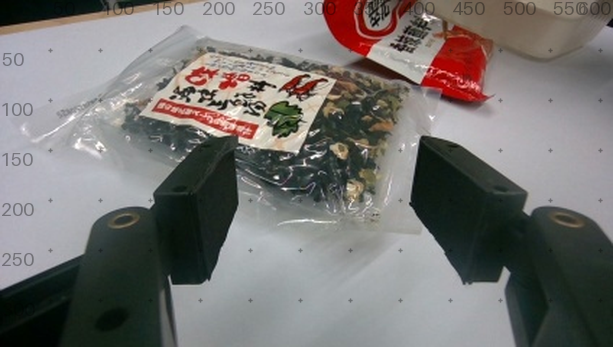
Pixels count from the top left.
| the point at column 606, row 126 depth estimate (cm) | 29 |
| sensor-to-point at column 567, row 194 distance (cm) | 23 |
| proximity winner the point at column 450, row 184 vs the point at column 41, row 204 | point at column 450, row 184 |
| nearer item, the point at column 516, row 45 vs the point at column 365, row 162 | point at column 365, row 162 |
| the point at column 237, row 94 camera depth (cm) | 23 |
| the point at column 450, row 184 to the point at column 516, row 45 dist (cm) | 38 |
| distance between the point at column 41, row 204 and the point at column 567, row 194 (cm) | 35 |
